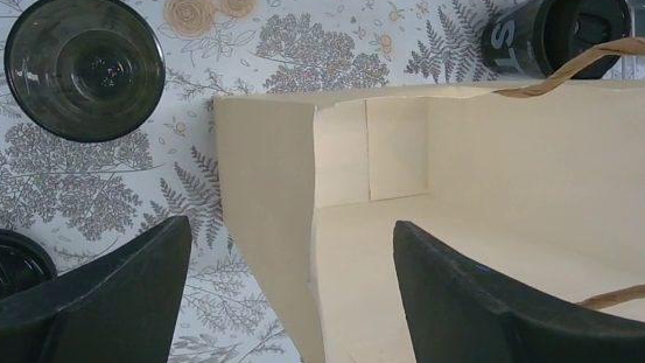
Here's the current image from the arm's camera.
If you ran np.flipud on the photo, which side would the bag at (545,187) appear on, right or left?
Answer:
right
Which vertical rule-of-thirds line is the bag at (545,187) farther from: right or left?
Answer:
left
